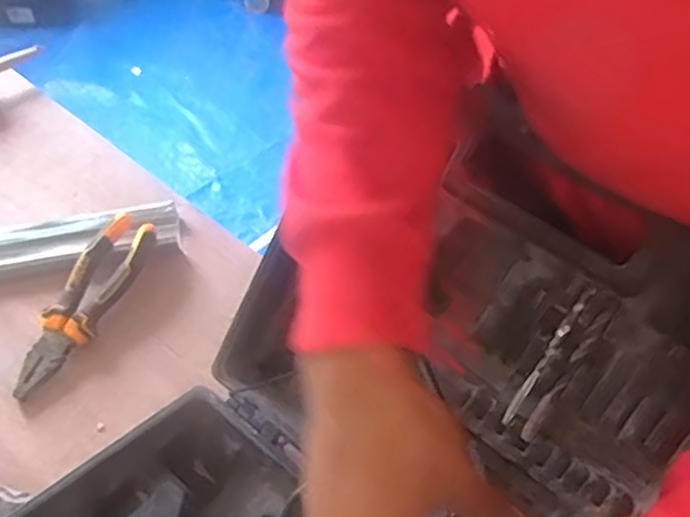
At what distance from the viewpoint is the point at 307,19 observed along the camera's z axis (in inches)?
13.69

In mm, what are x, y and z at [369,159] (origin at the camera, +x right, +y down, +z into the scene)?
(11, -46, 319)

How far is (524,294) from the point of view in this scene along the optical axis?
48.5 cm

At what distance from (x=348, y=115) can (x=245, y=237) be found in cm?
141.9

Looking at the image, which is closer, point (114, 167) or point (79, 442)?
point (79, 442)

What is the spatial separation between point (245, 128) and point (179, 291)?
1273mm

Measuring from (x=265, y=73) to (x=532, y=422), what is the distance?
1.754 meters

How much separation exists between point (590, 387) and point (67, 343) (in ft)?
1.518

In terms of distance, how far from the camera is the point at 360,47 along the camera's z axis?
0.332 m

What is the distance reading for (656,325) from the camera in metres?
0.445

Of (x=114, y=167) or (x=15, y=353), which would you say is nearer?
(x=15, y=353)

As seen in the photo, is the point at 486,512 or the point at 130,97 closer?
the point at 486,512

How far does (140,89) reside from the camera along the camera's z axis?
2.094 meters

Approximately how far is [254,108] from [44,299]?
137.9 centimetres

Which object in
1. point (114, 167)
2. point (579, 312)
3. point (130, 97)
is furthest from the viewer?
point (130, 97)

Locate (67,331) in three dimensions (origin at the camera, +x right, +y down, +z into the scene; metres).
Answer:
(-0.251, 0.066, 0.645)

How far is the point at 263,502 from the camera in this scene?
551 mm

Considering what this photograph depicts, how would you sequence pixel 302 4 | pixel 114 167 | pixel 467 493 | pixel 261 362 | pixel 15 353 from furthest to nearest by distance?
pixel 114 167 → pixel 15 353 → pixel 261 362 → pixel 302 4 → pixel 467 493

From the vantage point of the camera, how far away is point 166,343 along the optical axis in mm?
674

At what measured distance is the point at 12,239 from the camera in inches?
29.39

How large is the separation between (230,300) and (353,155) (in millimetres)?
408

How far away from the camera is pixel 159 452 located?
0.547 m

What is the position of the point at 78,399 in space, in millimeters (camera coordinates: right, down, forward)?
(-239, 127, 638)
